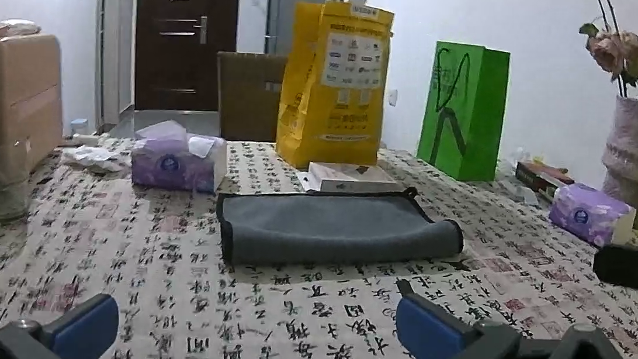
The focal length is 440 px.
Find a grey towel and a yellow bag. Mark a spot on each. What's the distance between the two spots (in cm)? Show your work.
Grey towel: pixel (346, 237), depth ≈ 49.0 cm
Yellow bag: pixel (330, 118), depth ≈ 74.3 cm
Offset across the image ≈ 18.0 cm
Depth offset = 74.3 − 49.0 = 25.3 cm
Distance = √(offset across the image² + depth offset²) = √(18.0² + 25.3²) = 31.0 cm
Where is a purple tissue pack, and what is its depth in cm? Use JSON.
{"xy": [583, 210], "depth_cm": 54.1}
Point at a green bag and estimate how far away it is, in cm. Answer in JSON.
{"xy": [460, 140], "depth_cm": 78.3}
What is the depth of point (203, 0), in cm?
448.8
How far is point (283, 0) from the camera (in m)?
3.052
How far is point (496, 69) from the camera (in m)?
0.720
